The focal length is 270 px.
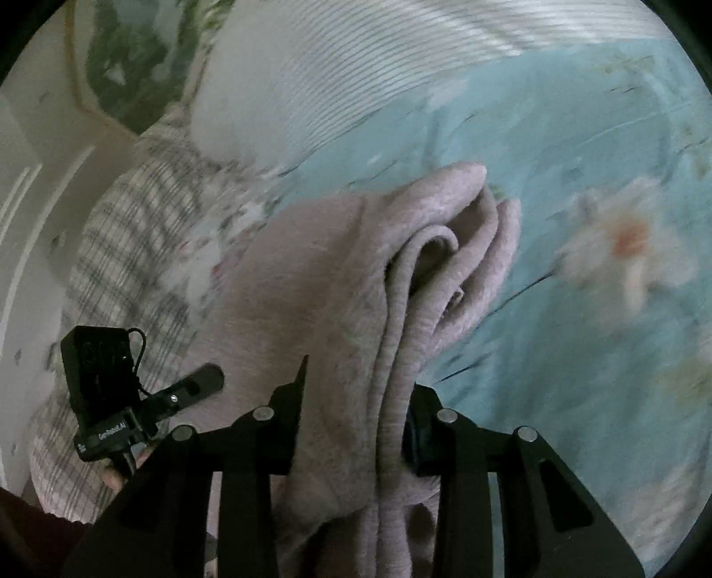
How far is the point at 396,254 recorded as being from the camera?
0.308 ft

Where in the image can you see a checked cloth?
(134,231)

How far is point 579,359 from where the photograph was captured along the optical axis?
10.6 cm

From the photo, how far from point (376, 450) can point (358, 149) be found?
41.4cm

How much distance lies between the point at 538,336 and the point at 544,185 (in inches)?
4.60

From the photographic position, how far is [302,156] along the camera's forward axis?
54.9 cm

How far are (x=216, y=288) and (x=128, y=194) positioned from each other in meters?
0.381

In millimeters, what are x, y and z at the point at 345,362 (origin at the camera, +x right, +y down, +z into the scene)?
(-3, 21, 82)

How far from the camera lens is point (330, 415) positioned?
78 millimetres

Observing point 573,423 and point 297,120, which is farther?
point 297,120

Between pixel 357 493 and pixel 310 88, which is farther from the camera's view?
pixel 310 88

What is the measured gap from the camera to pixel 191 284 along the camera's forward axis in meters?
0.610

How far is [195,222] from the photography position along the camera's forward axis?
653 millimetres

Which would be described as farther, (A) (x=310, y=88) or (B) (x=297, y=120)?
(B) (x=297, y=120)

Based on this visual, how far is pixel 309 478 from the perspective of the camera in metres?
0.067

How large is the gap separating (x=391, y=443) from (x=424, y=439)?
11 mm

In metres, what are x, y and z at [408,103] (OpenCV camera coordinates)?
(0.076, -0.270, 0.316)

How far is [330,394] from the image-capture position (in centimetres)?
7.9
